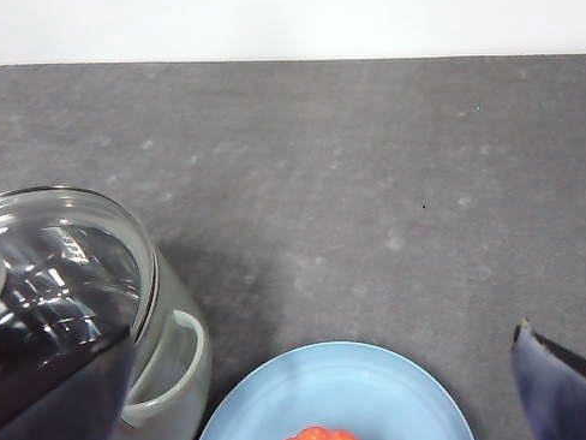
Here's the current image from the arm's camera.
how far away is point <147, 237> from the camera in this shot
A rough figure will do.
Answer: 39cm.
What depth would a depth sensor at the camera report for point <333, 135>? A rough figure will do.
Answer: 66cm.
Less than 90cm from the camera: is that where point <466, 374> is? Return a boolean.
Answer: True
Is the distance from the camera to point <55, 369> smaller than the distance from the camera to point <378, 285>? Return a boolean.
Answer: True
